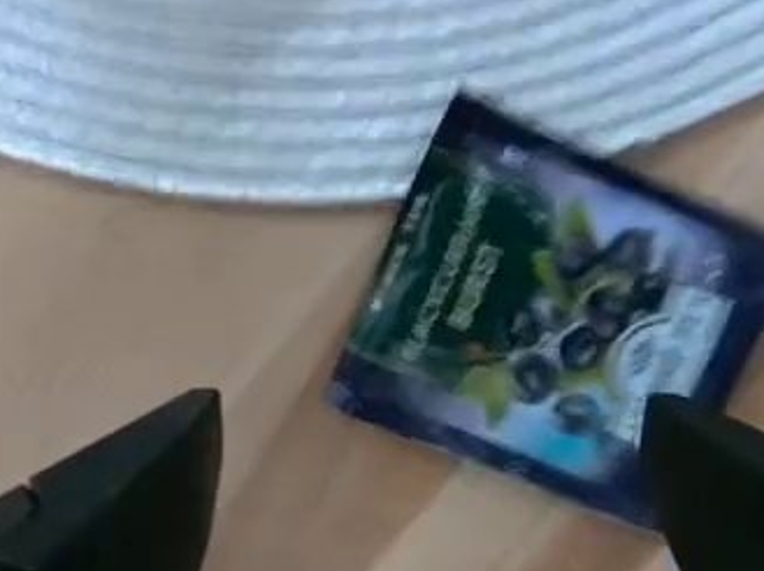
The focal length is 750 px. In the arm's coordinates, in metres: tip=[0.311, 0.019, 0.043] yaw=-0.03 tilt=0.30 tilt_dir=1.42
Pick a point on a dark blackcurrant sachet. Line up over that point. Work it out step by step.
Dark blackcurrant sachet: pixel (577, 293)
Spot straight below the gripper: (425, 387)
Offset right in the image ≈ 0.029 m
Offset up in the image ≈ 0.018 m
Image right, in the arm's axes = (cos(yaw), sin(yaw)) = (cos(-0.03), sin(-0.03)) = (1.000, -0.030)
Image up, in the arm's axes = (-sin(yaw), cos(yaw)) = (0.030, 1.000)
Move = offset right × image right + offset up × image up = 0.029 × (1.000, -0.030) + 0.018 × (0.030, 1.000) = (0.030, 0.017) m
New position = tip + move = (0.311, 0.019) + (0.030, 0.017) = (0.341, 0.036) m
Distance to move = √(0.030² + 0.017²) = 0.034 m
Already lined up (within 0.02 m)? 0.034 ≥ 0.02, so no
